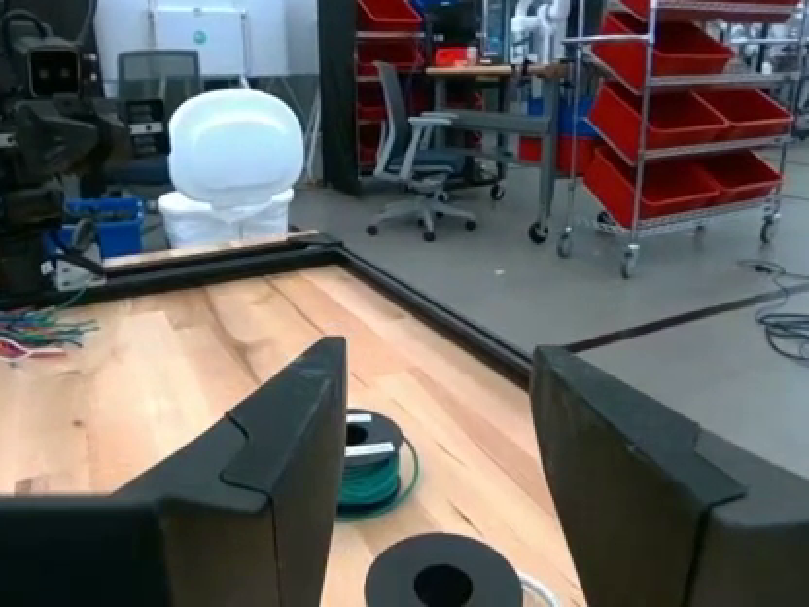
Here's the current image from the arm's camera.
Q1. In this wrist-cam shot, is the green coil seen at column 372, row 462 on the left or the right side of the fingers?
A) right
B) left
A1. B) left

Q2. What is the depth gap between the gripper fingertips and the black coil seen at column 438, row 580, along the approach direction only?
A) 42.9 centimeters
B) 11.7 centimeters
C) 82.1 centimeters
D) 22.4 centimeters
A2. B) 11.7 centimeters

Q3. The black coil seen at column 438, row 580 relative to the end effector axis, up/down, as seen from the wrist camera?
A) up: 17.8 centimeters
B) down: 17.8 centimeters
A3. B) down: 17.8 centimeters

Q4. what's the forward distance to the green coil seen at column 372, row 462 from the fingertips along the gripper's axis
A) 10.4 centimeters
B) 22.1 centimeters
C) 99.5 centimeters
D) 46.9 centimeters
A4. B) 22.1 centimeters

